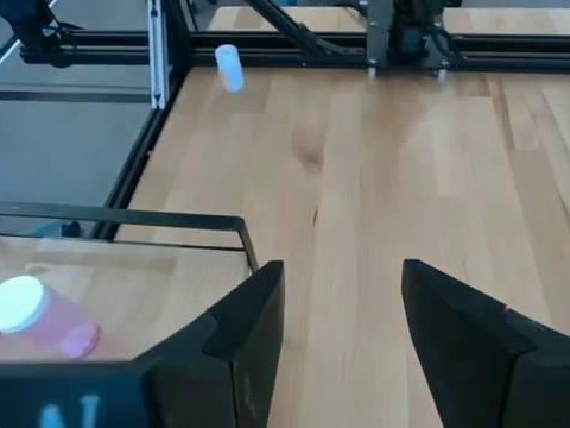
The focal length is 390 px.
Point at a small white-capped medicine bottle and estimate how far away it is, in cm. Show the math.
Location: (227, 54)
Opposite edges: (224, 44), (235, 92)
Span in pixels = sqrt((235 - 224)**2 + (92 - 44)**2) = 49 px
Real span ~ 6.9 cm
Distance from the camera = focal length * real span / span in pixels = 390 * 6.9 / 49 = 54.9 cm
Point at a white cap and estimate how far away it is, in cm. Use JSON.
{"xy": [16, 303], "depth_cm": 18.3}
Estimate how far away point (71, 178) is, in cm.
159.2
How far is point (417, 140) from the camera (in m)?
0.52
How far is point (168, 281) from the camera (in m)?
0.25
